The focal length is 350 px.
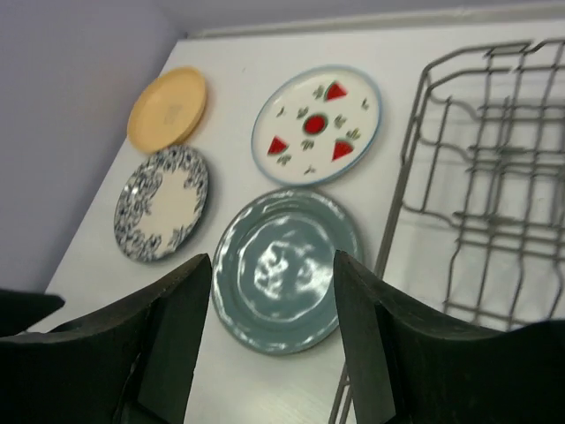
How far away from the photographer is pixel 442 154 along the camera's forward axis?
0.43m

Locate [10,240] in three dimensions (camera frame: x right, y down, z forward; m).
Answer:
(-0.519, 0.050, 0.652)

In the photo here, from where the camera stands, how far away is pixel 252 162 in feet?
1.87

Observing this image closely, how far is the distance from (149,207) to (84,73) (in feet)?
1.03

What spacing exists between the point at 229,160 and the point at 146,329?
530mm

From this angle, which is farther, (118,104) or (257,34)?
(118,104)

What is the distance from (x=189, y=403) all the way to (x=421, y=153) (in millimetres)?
448

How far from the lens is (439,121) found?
0.45 m

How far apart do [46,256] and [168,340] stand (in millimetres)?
769

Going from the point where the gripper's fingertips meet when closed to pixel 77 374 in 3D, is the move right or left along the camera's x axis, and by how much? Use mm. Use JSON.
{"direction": "left", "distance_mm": 28}

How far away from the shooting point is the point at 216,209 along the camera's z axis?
1.853 ft

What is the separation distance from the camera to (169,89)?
2.449 feet

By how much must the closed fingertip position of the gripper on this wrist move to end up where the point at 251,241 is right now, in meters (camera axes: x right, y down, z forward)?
(-0.043, 0.020, 0.359)

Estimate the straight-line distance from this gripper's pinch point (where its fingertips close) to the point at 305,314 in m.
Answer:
0.30

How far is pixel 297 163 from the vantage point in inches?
20.30

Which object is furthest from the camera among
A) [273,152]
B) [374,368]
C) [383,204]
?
[273,152]

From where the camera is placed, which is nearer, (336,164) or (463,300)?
(463,300)

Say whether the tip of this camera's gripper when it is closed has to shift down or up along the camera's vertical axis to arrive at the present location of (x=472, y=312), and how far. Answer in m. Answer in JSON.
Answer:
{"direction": "down", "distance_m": 0.081}

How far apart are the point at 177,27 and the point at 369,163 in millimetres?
634

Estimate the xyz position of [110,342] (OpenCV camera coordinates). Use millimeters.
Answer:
(-33, 24, 65)

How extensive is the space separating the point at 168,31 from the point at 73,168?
1.260 feet

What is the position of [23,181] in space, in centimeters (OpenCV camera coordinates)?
(-49.0, -6.2, 64.8)

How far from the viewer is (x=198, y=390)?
0.46 m

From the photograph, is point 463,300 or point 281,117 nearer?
point 463,300

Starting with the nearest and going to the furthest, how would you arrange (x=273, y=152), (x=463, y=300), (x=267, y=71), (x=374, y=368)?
(x=374, y=368)
(x=463, y=300)
(x=273, y=152)
(x=267, y=71)

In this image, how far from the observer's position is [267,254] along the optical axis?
489 mm

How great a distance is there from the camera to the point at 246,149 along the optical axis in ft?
1.92
